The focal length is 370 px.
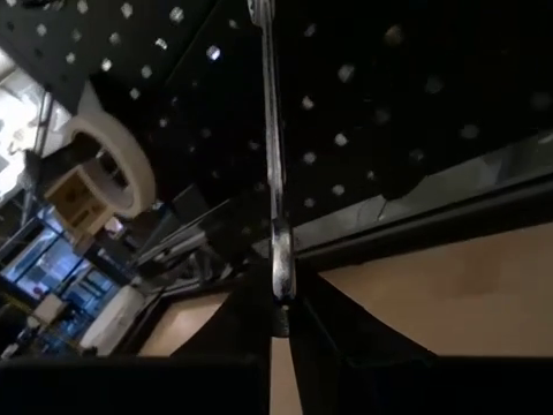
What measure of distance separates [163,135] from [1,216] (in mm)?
4694

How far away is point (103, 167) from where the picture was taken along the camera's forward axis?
1.168 ft

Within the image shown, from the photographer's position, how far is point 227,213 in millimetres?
283

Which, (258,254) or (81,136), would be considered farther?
(258,254)

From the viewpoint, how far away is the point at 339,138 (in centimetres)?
24.6

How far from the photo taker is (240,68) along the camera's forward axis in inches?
9.55

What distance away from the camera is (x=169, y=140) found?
32.8cm

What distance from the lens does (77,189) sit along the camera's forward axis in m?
1.967

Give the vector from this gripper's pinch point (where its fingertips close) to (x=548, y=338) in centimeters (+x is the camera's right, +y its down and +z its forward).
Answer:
(11.0, 3.5, 5.2)

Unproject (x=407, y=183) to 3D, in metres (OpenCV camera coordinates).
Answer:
(0.082, -0.015, 0.245)

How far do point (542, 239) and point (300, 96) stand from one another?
15.0 centimetres

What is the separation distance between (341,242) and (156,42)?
0.203 meters

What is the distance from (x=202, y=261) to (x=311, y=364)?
0.403 metres

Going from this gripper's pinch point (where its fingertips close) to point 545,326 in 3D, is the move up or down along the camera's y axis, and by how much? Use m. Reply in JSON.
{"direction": "down", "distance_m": 0.031}

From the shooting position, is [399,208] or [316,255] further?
[316,255]

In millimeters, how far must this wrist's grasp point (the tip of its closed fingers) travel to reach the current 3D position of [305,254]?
226

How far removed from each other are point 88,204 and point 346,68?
208.7 cm

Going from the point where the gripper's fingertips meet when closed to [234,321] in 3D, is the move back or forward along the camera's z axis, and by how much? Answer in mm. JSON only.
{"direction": "back", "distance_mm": 41}

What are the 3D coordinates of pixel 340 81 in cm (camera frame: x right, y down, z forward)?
(3.6, -7.2, 21.7)

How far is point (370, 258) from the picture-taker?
288mm

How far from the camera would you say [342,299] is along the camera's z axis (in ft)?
0.262

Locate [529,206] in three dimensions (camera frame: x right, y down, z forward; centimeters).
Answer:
(12.7, 0.0, 19.9)

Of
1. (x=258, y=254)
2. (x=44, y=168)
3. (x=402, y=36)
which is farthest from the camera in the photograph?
(x=258, y=254)

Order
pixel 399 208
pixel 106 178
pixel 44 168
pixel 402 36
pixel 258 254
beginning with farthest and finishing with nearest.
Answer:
pixel 258 254
pixel 106 178
pixel 44 168
pixel 399 208
pixel 402 36

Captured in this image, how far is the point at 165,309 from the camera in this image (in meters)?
0.593

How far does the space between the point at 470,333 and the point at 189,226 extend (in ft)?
0.651

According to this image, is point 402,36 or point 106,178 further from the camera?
point 106,178
